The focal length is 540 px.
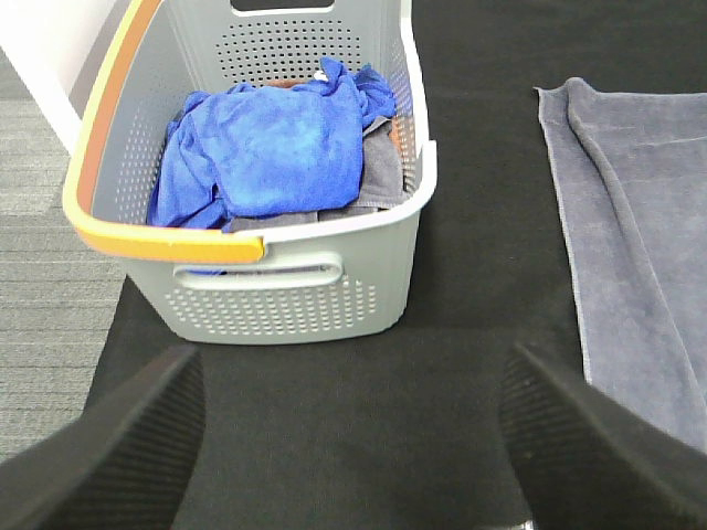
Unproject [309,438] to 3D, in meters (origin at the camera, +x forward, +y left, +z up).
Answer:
(0.459, 0.035, -0.166)

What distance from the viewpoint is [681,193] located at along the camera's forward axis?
1.987 ft

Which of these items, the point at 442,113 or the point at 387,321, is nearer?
the point at 387,321

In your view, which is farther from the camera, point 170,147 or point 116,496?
point 170,147

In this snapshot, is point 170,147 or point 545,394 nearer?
point 545,394

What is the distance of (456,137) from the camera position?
677mm

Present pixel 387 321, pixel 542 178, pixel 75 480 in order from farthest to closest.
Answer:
pixel 542 178 > pixel 387 321 > pixel 75 480

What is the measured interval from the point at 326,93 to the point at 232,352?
0.317 meters

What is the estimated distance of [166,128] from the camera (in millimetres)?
581

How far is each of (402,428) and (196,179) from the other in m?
0.304

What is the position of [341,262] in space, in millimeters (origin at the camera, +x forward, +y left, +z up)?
(389, 7, -15)

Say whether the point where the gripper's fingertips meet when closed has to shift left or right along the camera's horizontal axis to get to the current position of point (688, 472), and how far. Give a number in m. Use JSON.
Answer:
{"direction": "right", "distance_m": 0.044}

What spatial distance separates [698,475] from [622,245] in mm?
549

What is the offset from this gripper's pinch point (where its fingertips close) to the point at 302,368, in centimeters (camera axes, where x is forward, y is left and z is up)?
(37.8, 4.5, -8.5)

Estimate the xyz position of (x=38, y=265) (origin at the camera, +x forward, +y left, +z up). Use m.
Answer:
(1.500, 0.853, -0.067)

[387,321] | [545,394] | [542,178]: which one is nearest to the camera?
[545,394]

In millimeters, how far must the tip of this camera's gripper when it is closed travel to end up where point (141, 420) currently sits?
47

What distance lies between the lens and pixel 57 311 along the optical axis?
4.606ft

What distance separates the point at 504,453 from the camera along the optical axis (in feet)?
1.465

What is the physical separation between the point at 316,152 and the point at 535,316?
0.868 ft

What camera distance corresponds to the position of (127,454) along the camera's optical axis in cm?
8.3

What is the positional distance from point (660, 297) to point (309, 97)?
403mm

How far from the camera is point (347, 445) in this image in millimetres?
455

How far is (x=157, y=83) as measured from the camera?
0.559 meters

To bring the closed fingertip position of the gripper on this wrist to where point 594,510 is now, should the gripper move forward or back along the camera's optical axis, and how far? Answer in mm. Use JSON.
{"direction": "back", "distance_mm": 39}

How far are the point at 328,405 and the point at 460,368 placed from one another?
12.2 centimetres

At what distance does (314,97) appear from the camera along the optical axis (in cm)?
59.4
